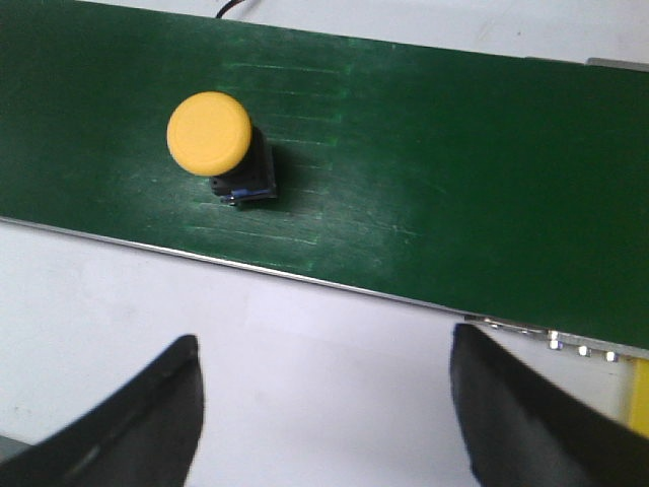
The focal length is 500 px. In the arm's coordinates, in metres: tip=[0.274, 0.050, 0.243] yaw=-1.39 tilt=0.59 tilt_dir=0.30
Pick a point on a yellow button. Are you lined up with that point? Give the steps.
Yellow button: at (210, 127)
Going straight down, the gripper lands at: (360, 355)
Offset right in the picture ~ -0.058 m
Offset up in the picture ~ 0.101 m
Picture right, in the arm's axes = (cos(yaw), sin(yaw)) = (cos(-1.39), sin(-1.39)) = (0.180, -0.984)
Picture up, in the arm's axes = (-sin(yaw), cos(yaw)) = (0.984, 0.180)
Move = offset right * picture right + offset up * picture up = -0.058 * (0.180, -0.984) + 0.101 * (0.984, 0.180) = (0.089, 0.075) m
Goal = tip + move = (0.274, 0.050) + (0.089, 0.075) = (0.363, 0.125) m
Distance to move = sqrt(0.089**2 + 0.075**2) = 0.116 m
Lined up (within 0.02 m)? 0.116 >= 0.02, so no
